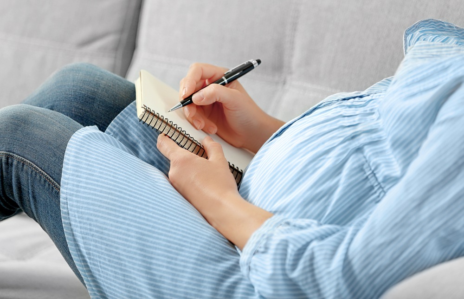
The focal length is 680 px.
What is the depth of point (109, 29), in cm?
120.4
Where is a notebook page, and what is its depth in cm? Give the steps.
Pixel: (169, 99)
Edge pixels: (136, 82), (246, 165)
Apparent span = √((246 − 136)² + (165 − 82)²) = 138 px
Real span ≈ 16.7 cm
Distance from the camera = focal length × real span ÷ apparent span = 680 × 16.7 ÷ 138 = 82.3 cm
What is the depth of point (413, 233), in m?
0.59
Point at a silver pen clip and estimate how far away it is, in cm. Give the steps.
Pixel: (241, 64)
Edge pixels: (224, 73), (256, 61)
Apparent span = √((256 − 224)² + (73 − 61)²) = 34 px
Real span ≈ 4.7 cm
Distance from the camera = focal length × real span ÷ apparent span = 680 × 4.7 ÷ 34 = 94.0 cm
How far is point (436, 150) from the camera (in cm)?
59.4
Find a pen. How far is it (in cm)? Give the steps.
Pixel: (224, 79)
Edge pixels: (168, 111), (259, 60)
Apparent span = √((259 − 168)² + (111 − 60)²) = 104 px
Real span ≈ 13.6 cm
Distance from the camera = focal length × real span ÷ apparent span = 680 × 13.6 ÷ 104 = 88.9 cm
